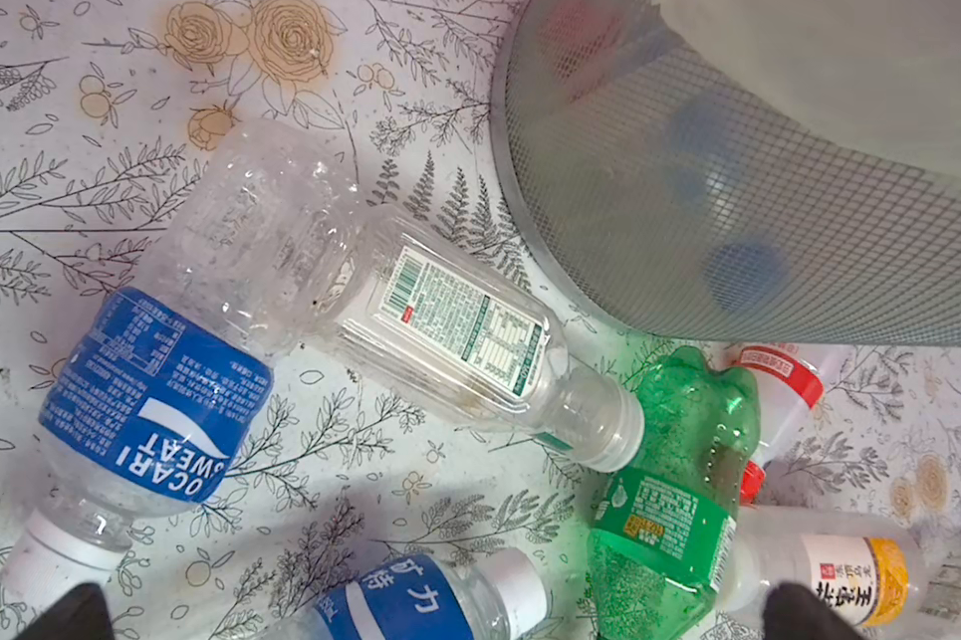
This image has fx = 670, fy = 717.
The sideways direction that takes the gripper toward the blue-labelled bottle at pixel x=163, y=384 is left.
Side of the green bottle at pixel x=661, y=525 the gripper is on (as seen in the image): left
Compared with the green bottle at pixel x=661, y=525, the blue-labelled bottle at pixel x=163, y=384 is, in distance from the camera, closer.
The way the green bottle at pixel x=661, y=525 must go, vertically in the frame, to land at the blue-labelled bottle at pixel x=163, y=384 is up.
